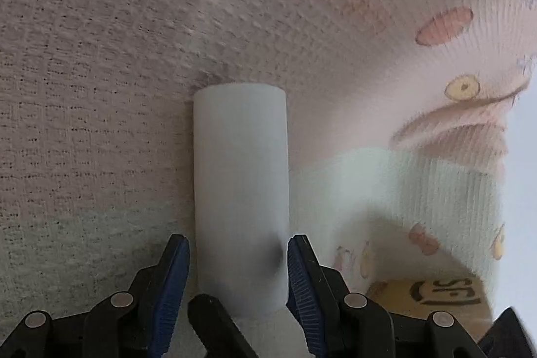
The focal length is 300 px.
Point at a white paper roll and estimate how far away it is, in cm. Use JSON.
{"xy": [242, 176], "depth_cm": 12.1}
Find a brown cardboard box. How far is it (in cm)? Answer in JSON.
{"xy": [460, 296], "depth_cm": 31.5}
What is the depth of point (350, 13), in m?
0.155
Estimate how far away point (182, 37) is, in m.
0.119
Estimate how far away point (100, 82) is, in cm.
10.4
